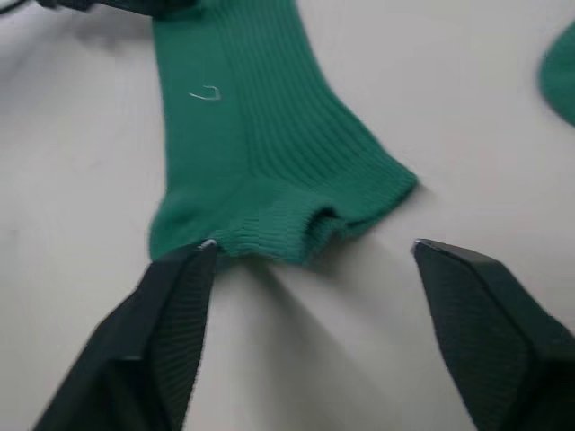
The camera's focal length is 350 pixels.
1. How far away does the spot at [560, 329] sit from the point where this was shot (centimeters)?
The depth is 6.0 centimeters.
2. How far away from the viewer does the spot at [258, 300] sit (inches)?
4.5 inches or so.
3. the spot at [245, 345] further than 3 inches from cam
yes
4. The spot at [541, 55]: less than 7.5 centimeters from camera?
no
